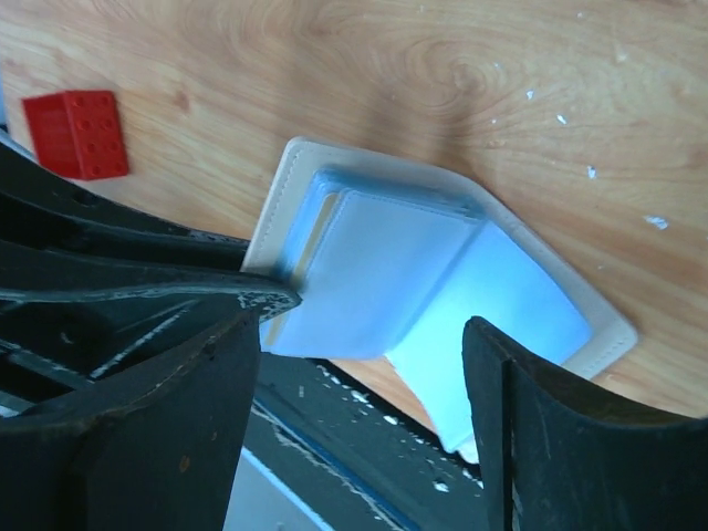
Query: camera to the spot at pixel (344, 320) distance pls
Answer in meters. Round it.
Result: ~0.21 m
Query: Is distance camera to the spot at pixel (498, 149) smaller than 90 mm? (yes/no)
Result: No
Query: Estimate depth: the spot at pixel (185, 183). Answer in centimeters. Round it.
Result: ~33 cm
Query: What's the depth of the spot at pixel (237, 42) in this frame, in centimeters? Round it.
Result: ~26 cm
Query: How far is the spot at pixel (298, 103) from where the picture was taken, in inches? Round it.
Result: ~9 in
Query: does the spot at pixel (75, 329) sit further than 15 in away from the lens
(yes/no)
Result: No
